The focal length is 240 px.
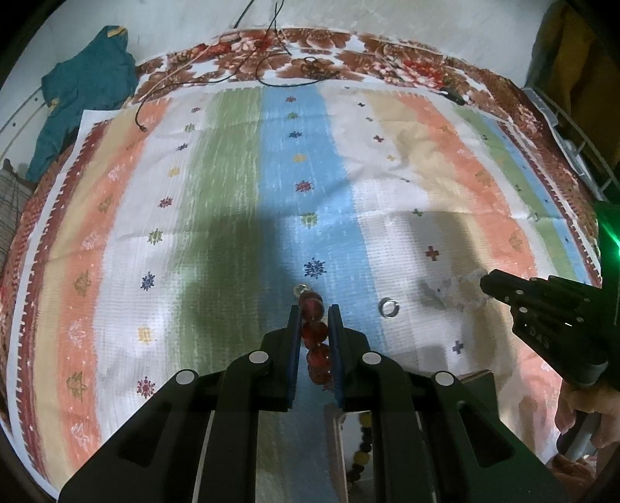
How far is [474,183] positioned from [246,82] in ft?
1.76

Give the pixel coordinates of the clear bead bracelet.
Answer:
(453, 292)

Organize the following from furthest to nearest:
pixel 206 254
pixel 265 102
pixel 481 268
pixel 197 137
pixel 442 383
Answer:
pixel 265 102 > pixel 197 137 > pixel 481 268 > pixel 206 254 > pixel 442 383

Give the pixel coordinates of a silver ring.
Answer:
(388, 308)

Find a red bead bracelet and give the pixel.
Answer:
(315,333)

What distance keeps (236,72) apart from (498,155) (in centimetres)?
69.2

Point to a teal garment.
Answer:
(85, 89)

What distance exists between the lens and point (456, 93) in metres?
0.53

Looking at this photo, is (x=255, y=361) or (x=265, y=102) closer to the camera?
(x=255, y=361)

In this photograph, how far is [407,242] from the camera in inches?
10.61

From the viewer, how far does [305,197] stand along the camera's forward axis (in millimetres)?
289

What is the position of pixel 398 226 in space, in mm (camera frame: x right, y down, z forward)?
(102, -36, 277)

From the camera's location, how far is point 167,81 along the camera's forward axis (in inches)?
17.34

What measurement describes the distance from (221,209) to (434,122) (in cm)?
47.3

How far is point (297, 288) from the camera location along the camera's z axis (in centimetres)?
23.7

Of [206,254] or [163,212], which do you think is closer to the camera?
[206,254]

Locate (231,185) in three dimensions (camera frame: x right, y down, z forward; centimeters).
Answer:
(-11.0, -9.3, 29.2)

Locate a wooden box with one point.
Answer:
(341, 430)

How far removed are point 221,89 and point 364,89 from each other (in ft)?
1.10

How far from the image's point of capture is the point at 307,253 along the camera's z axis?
0.26 m

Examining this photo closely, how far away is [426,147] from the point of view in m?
0.36

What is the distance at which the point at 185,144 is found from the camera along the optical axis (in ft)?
1.07
